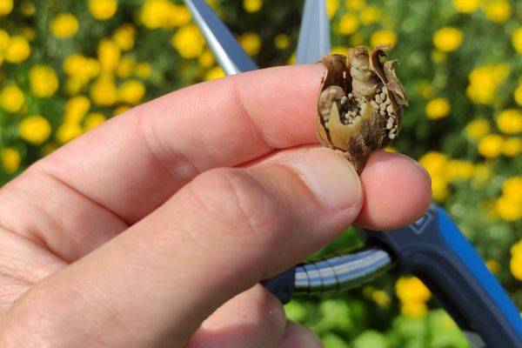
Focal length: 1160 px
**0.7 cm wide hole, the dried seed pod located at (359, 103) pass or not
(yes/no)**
no

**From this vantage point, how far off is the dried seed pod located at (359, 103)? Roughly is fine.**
24 cm

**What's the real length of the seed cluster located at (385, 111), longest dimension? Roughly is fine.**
1 cm

